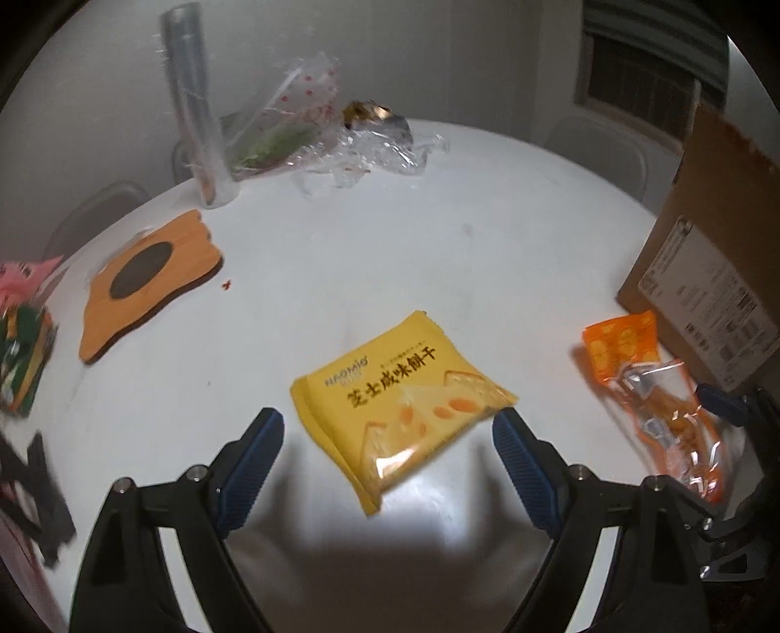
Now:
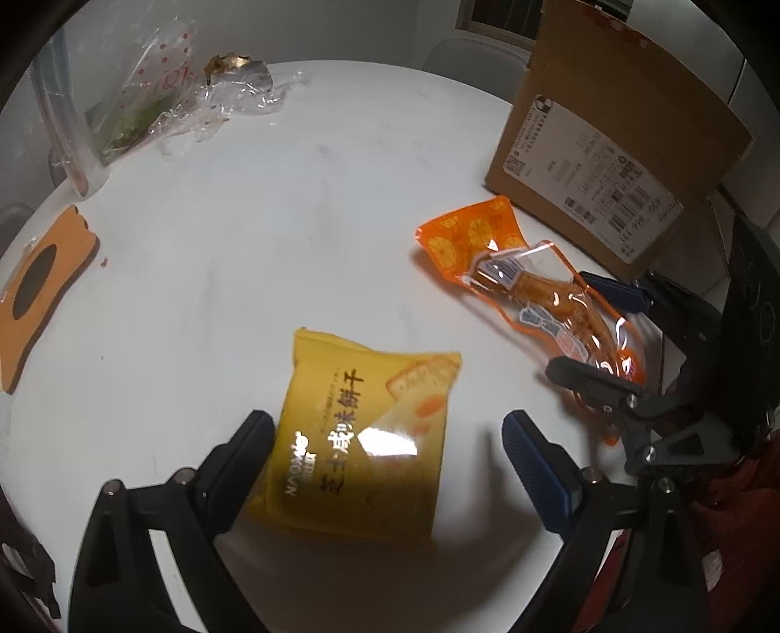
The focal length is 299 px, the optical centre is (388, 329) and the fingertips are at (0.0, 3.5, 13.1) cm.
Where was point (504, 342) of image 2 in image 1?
[627, 445]
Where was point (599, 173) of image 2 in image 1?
[721, 303]
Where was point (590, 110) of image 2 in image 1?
[722, 238]
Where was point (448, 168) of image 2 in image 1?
[580, 272]
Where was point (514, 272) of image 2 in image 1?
[649, 385]
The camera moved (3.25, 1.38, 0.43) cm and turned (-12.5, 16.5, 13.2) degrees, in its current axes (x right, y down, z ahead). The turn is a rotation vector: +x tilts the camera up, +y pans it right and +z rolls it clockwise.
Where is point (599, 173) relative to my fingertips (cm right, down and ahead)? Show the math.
Match in image 1: (721, 303)
Lens distortion: too large to triangulate
Depth by eye ≈ 14.7 cm
Right of the camera ≈ 14.6 cm
Down from the camera ≈ -10.8 cm
Offset = (right, down, depth) - fingertips = (14.6, -10.8, 14.7) - (0.0, 3.5, 13.1) = (14.6, -14.3, 1.6) cm
Between the fingers? no
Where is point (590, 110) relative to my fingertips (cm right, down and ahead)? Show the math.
Match in image 1: (722, 238)
Lens distortion: too large to triangulate
Depth by eye ≈ 11.7 cm
Right of the camera ≈ 12.7 cm
Down from the camera ≈ -13.8 cm
Offset = (right, down, depth) - fingertips = (12.7, -13.8, 11.7) - (0.0, 3.5, 13.1) = (12.7, -17.3, -1.4) cm
Between the fingers? no
